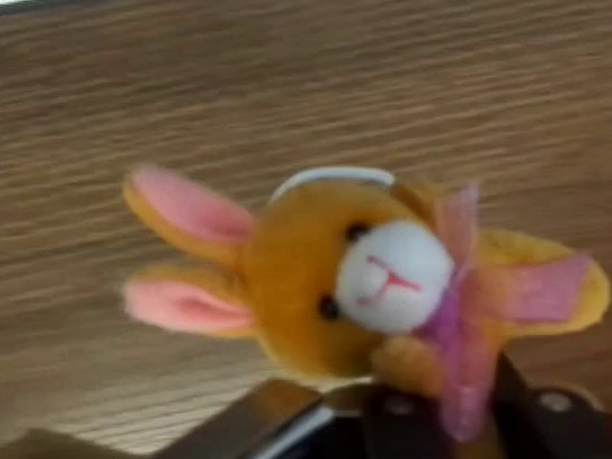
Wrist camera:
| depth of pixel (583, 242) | 26.3 cm |
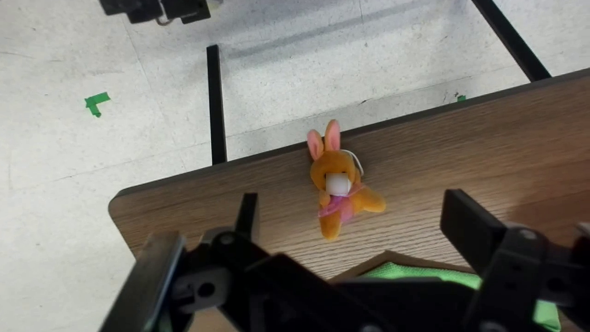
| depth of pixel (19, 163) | 112.8 cm |
